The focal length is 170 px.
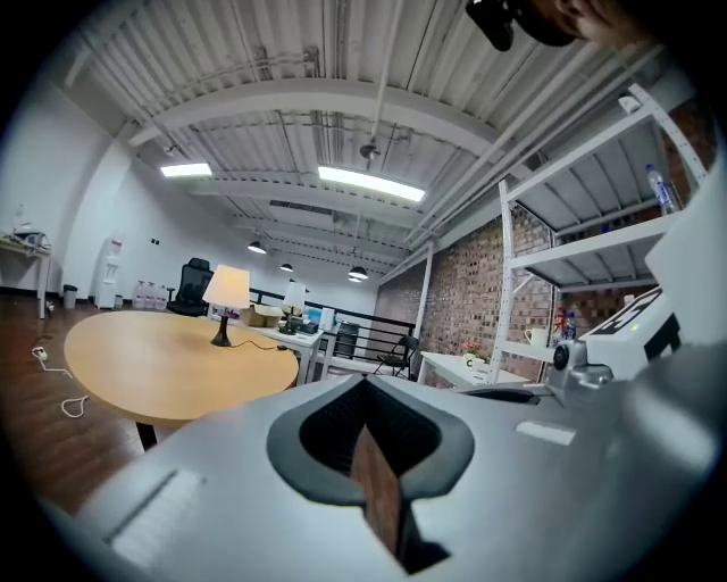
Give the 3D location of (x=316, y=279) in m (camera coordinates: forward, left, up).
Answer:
(5.398, 1.459, 0.324)

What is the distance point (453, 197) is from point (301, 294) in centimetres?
251.5

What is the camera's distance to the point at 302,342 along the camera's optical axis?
1.085 m

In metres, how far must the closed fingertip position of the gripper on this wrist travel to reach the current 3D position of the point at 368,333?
5.335

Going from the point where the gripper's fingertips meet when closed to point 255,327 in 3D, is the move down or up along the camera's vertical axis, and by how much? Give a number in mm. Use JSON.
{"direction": "down", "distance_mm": 225}

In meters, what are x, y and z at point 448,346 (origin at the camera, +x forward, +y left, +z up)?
(2.104, -1.165, -0.771)

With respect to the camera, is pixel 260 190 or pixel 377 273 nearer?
pixel 260 190

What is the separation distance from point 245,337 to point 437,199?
300.6cm

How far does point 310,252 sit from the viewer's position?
17.281 feet

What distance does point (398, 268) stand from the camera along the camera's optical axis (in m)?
4.780

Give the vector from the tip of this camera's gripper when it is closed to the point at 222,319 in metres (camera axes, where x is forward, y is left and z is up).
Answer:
(0.552, 0.658, -0.091)

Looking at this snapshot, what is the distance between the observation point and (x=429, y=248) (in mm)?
3007

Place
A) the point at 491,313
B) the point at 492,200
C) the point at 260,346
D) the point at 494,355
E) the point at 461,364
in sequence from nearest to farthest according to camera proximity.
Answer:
the point at 494,355 < the point at 260,346 < the point at 461,364 < the point at 491,313 < the point at 492,200

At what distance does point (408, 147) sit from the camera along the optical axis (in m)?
1.651

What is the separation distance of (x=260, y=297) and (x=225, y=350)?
260.3 cm

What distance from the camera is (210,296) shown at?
579 millimetres

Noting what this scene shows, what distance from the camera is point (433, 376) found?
2.207m

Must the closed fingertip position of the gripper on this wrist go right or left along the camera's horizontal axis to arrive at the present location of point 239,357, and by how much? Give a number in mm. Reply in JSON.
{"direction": "left", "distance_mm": 528}

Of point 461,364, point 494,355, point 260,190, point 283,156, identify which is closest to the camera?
point 494,355

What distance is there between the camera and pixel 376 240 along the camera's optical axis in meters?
4.639

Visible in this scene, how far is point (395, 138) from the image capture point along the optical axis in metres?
1.565

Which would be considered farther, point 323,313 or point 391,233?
point 391,233

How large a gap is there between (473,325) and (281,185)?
12.582ft

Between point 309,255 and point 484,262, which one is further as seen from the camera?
point 309,255

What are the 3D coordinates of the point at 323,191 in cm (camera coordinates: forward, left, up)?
(284.5, 70.3, 178.6)

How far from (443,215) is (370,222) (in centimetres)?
175.1

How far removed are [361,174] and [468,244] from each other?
1674mm
